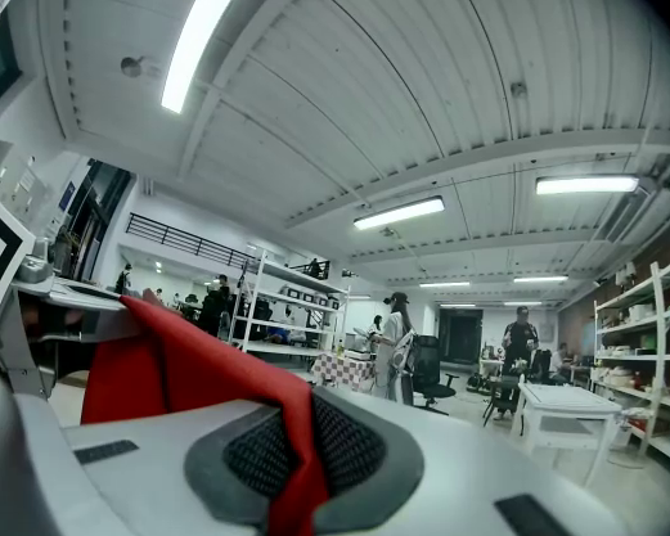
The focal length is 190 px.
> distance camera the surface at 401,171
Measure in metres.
2.177 metres, roughly.
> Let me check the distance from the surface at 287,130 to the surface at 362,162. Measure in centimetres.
~89.4 centimetres
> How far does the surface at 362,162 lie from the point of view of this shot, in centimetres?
Maybe 215.2 centimetres.
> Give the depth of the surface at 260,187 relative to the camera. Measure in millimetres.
Roughly 2703 millimetres.
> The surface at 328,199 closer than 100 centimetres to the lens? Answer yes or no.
No
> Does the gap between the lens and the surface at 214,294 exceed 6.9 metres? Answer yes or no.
No
